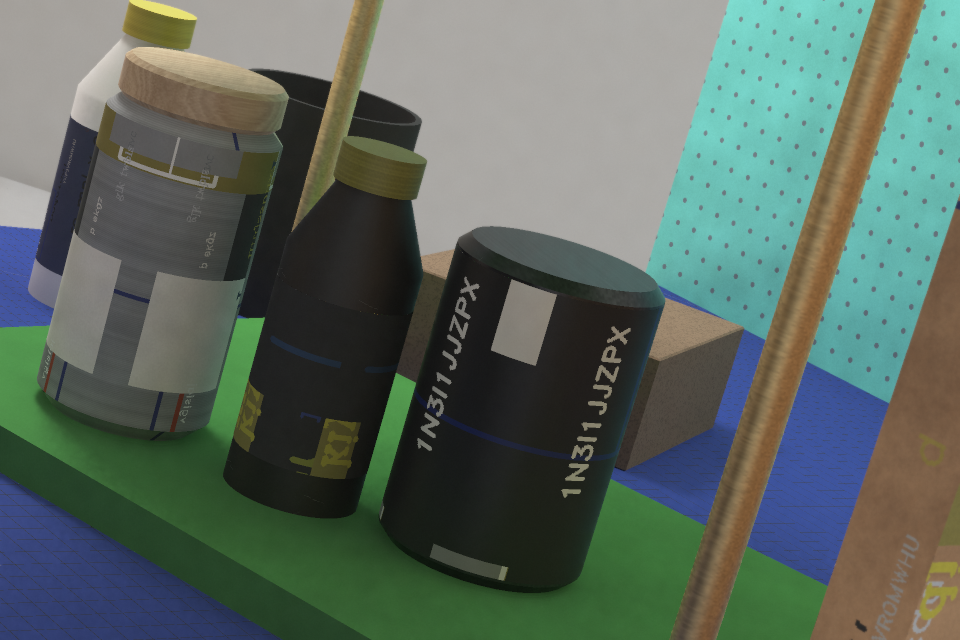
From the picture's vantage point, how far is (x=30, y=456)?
0.843 metres

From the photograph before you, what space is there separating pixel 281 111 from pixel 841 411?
0.519m

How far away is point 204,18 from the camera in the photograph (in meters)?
4.559

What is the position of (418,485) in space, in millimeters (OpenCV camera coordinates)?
(-21, 56, 833)

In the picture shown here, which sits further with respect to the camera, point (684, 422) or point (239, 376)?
point (684, 422)

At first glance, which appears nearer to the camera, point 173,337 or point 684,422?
point 173,337

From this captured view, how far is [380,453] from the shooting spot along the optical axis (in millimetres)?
945

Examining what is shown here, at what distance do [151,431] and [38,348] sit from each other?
0.321 feet

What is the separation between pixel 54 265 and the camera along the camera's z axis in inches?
41.91

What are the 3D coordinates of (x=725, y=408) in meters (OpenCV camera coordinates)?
(0.123, 0.044, 1.234)

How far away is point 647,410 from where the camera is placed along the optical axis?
107.0cm

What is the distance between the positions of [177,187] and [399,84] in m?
3.688

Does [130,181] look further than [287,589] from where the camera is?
Yes

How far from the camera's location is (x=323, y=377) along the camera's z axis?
0.837 m

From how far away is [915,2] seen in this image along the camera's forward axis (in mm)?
642

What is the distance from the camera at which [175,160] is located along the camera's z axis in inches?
33.35

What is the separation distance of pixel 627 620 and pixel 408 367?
291mm
